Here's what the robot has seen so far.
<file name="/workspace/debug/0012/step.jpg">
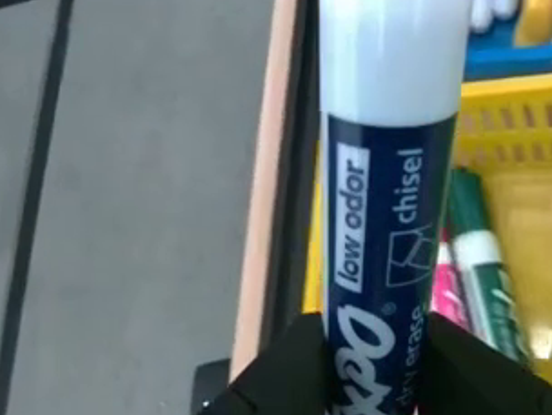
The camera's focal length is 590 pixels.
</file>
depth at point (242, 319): 11in
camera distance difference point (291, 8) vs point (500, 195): 3in
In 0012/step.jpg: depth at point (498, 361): 3in
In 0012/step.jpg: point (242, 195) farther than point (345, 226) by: 51in
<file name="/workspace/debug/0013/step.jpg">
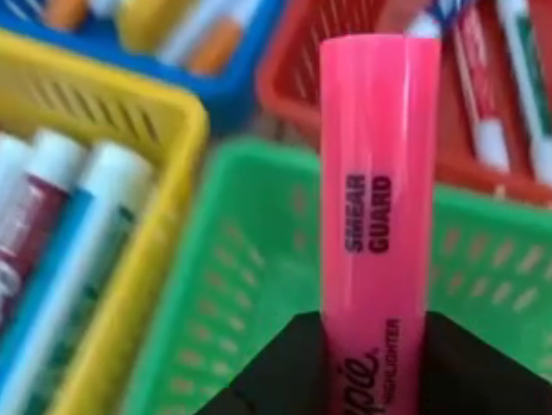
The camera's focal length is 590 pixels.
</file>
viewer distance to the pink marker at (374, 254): 3in
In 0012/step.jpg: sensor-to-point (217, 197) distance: 56in
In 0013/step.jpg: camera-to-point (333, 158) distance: 3in
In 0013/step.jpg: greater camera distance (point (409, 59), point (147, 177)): Point (147, 177)
